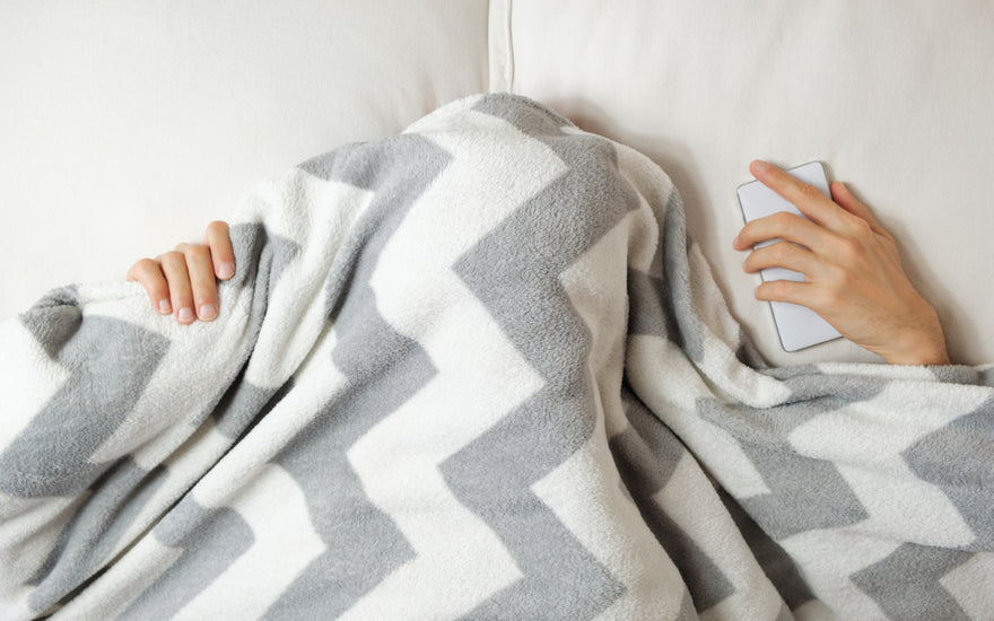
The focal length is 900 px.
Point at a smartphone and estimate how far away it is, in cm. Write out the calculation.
Location: (787, 313)
Endpoints: (787, 171), (801, 347)
Span in pixels = sqrt((801 - 787)^2 + (347 - 171)^2) = 177 px
Real span: about 14.0 cm
Distance = focal length * real span / span in pixels = 900 * 14.0 / 177 = 71.2 cm
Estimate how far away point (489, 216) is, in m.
0.598
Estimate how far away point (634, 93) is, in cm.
73.1
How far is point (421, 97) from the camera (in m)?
0.738
